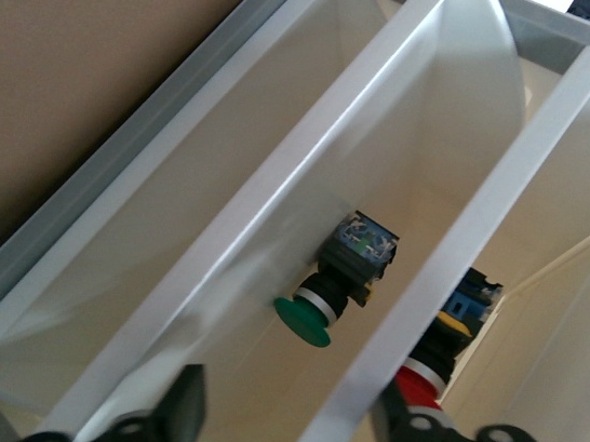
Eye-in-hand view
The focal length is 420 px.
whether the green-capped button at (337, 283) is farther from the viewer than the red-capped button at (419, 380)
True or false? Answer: True
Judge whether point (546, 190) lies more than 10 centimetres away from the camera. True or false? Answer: True
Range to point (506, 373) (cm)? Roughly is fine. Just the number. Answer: 25
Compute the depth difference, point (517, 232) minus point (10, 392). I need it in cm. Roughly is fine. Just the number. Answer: 11
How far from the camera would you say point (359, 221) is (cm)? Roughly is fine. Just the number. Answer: 24
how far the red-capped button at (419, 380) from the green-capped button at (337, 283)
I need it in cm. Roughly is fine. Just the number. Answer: 7
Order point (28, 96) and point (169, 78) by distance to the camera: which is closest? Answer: point (28, 96)
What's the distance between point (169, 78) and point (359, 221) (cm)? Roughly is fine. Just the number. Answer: 12
